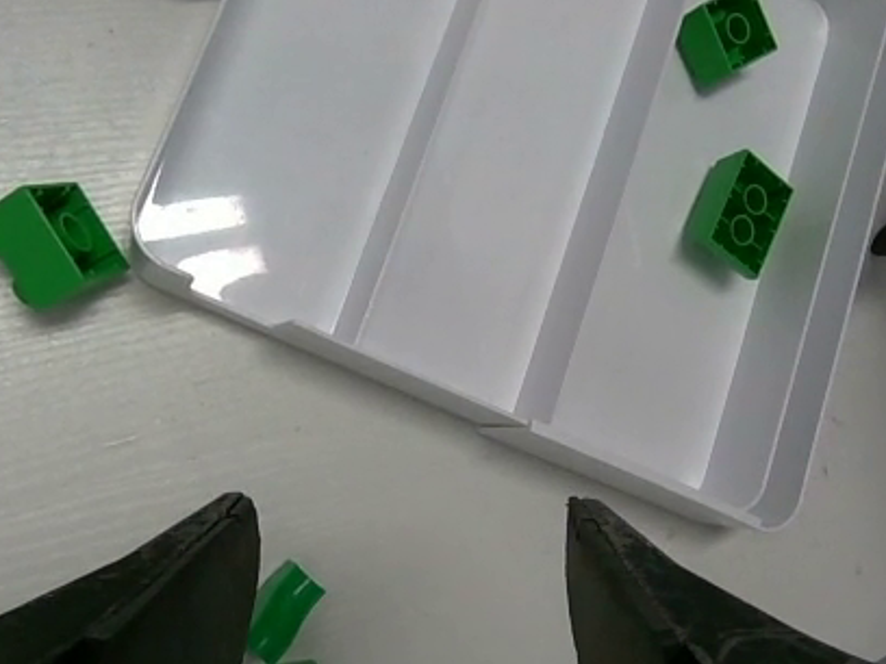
the green lego at column 48, row 237 approach depth from fingertips: 11 cm
forward reach from fingertips to the green brick at column 724, row 33: 28 cm
depth of the white tray at column 439, row 150: 33 cm
sideways move to the green lego at column 48, row 237: 11 cm left
